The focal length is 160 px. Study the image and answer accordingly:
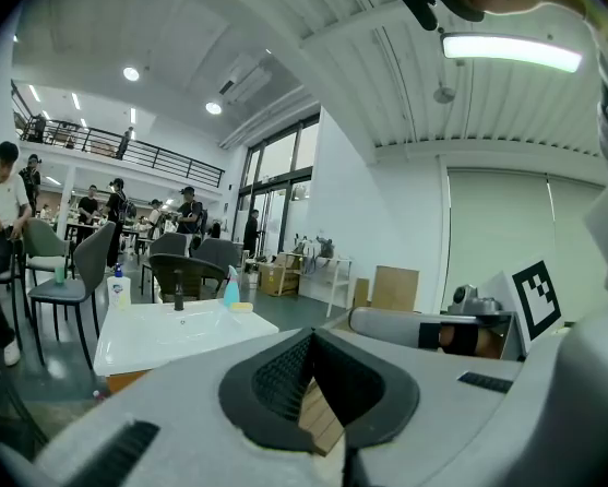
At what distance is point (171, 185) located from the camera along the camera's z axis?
14.598ft

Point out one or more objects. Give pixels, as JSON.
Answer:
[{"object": "railed balcony", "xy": [116, 143]}, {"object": "white ribbed ceiling", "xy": [322, 36]}]

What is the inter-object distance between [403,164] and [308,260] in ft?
6.759

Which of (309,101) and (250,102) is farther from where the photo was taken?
(250,102)

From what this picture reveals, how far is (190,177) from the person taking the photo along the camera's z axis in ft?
15.732

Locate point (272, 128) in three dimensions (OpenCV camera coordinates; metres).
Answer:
(-0.998, -3.567, 4.481)

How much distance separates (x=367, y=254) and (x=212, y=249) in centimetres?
206.9

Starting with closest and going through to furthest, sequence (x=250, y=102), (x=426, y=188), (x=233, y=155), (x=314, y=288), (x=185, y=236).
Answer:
(x=185, y=236)
(x=426, y=188)
(x=314, y=288)
(x=250, y=102)
(x=233, y=155)

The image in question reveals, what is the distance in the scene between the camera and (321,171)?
10.158 ft

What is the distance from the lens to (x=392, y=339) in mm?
108

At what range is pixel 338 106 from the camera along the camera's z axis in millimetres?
1438

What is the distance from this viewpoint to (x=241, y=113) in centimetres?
432.8

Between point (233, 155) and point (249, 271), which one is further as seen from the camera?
point (233, 155)

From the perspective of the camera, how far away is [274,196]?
4.363 m

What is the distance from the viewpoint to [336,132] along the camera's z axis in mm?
2956

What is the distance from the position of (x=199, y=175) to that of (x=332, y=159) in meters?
4.707

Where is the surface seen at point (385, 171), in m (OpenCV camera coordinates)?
(1.285, -1.142, 2.320)

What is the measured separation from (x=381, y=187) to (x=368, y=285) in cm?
153.5
